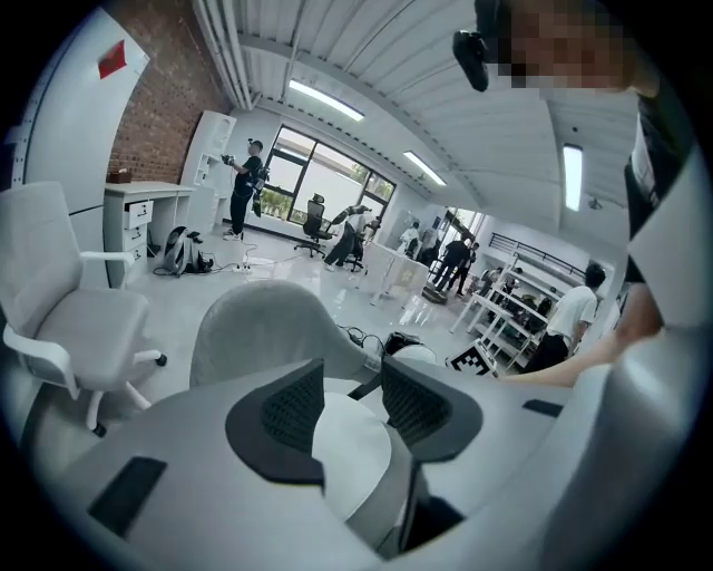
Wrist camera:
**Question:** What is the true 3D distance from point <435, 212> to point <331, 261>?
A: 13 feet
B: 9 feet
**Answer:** A: 13 feet

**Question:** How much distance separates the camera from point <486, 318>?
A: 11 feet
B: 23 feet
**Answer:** A: 11 feet

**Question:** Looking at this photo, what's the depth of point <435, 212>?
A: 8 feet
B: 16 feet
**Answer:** B: 16 feet

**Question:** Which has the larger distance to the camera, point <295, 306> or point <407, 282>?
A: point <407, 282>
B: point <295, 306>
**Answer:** A: point <407, 282>

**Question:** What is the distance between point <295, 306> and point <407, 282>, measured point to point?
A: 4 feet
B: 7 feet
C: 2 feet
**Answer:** B: 7 feet

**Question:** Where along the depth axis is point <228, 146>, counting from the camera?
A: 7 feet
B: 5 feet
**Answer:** A: 7 feet

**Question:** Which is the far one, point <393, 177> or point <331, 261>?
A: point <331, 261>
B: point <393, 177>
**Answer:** B: point <393, 177>

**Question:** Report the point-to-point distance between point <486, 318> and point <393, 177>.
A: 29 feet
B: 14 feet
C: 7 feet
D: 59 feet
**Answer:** B: 14 feet

